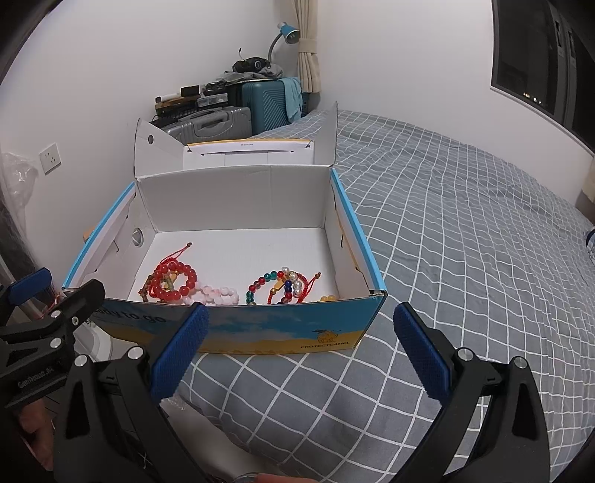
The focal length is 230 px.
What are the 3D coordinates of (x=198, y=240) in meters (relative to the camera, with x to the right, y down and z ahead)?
(-0.185, -0.003, 0.371)

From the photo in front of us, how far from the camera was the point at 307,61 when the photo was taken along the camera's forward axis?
0.96 meters

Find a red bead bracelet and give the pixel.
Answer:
(177,281)

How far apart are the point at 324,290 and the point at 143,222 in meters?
0.33

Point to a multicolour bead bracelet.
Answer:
[279,284]

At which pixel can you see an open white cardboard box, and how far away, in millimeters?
(231, 196), 353 millimeters

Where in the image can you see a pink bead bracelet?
(218, 293)

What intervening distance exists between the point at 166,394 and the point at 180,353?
0.02m

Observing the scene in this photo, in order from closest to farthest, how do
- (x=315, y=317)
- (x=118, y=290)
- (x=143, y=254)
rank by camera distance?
(x=315, y=317), (x=118, y=290), (x=143, y=254)

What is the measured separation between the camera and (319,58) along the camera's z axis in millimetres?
1021

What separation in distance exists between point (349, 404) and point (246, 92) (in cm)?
114.6

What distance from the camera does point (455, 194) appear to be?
0.61 meters

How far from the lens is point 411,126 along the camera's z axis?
0.98 meters

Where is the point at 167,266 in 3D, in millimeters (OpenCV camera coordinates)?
(-211, 37, 308)

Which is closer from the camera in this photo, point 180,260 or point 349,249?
point 349,249

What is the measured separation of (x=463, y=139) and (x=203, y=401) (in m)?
1.37

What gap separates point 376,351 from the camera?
0.787 ft

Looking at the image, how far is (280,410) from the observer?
189 millimetres

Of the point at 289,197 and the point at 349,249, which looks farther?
the point at 289,197

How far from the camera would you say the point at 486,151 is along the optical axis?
2.727ft

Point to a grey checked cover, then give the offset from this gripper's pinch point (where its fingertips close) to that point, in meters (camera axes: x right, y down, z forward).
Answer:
[464, 230], offset (0.381, -0.064, 0.319)

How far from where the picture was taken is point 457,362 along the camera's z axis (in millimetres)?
60
